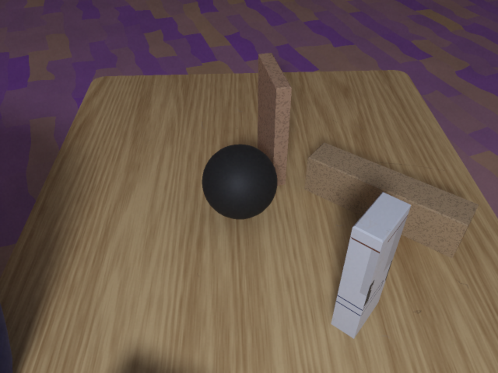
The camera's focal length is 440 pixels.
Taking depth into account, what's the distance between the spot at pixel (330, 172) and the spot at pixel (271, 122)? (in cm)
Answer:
Around 5.9 centimeters.
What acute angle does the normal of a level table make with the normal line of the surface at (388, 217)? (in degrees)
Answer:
Around 0 degrees.
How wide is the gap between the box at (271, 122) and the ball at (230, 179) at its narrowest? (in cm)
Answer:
Around 0.9 centimeters.
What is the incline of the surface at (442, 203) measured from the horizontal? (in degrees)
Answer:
Around 0 degrees.
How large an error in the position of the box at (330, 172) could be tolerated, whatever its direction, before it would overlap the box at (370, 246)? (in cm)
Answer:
Around 6.4 centimeters.
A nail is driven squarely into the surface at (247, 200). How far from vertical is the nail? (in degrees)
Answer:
Around 78 degrees.
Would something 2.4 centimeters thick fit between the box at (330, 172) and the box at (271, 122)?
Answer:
No.
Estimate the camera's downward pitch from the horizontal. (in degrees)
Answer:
Around 42 degrees.
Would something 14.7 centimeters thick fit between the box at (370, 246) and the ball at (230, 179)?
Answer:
No.
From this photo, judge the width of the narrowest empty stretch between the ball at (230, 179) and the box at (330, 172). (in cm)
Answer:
Around 2.9 centimeters.
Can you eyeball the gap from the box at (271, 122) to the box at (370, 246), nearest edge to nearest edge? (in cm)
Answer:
Around 11.3 centimeters.
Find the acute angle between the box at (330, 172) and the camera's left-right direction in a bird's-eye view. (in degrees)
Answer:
Around 37 degrees.
